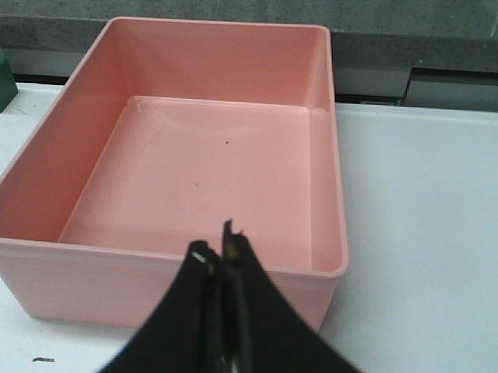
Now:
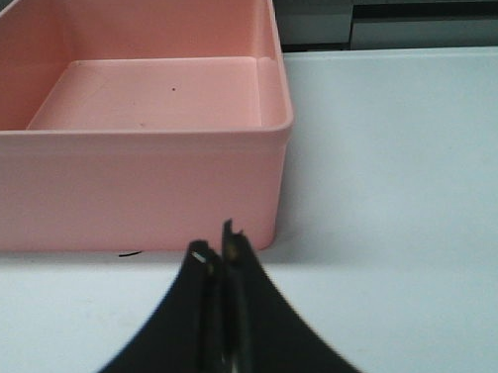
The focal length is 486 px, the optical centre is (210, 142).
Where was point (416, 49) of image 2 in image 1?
[472, 113]
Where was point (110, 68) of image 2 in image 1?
[166, 108]
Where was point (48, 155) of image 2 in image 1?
[121, 268]
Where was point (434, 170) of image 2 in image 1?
[475, 271]
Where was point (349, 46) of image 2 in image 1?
[404, 101]
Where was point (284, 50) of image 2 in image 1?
[337, 102]
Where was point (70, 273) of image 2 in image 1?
hidden
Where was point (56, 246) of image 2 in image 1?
[119, 325]
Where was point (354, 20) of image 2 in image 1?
[411, 77]
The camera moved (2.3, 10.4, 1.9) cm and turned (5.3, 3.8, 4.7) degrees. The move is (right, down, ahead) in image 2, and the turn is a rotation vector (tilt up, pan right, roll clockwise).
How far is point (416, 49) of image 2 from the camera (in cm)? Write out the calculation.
Same point in image 1: (472, 113)
Lens distortion: small
Without the rotation = (472, 113) rotated by (-5.3, -3.8, -4.7) degrees = (430, 139)
Parallax in y = 139 - 49 = 90 px
Pixels from centre = 139 - 142 = -3 px
Depth = (focal length · move down - pixels from centre · move ahead) / parallax = (486 · 10.4 - (-3) · 1.9) / 90 = (5054.4 - (-5.7)) / 90 = 5060.1 / 90 = 56.2 cm
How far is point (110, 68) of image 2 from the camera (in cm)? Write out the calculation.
Same point in image 1: (166, 108)
Lens distortion: small
Without the rotation = (166, 108) rotated by (-5.3, -3.8, -4.7) degrees = (133, 158)
Parallax in y = 158 - 68 = 90 px
Pixels from centre = 158 - 142 = 16 px
Depth = (focal length · move down - pixels from centre · move ahead) / parallax = (486 · 10.4 - 16 · 1.9) / 90 = (5054.4 - 30.4) / 90 = 5024 / 90 = 55.8 cm
